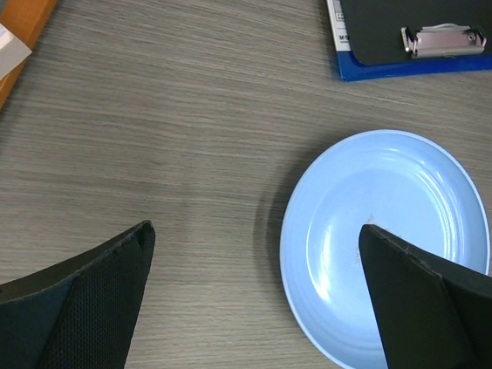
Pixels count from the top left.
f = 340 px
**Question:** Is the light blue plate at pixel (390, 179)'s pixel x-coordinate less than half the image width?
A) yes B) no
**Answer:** B

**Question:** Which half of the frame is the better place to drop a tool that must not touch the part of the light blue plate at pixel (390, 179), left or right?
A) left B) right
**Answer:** A

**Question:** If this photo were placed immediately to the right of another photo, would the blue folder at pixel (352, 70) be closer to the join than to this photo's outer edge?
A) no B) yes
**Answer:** A

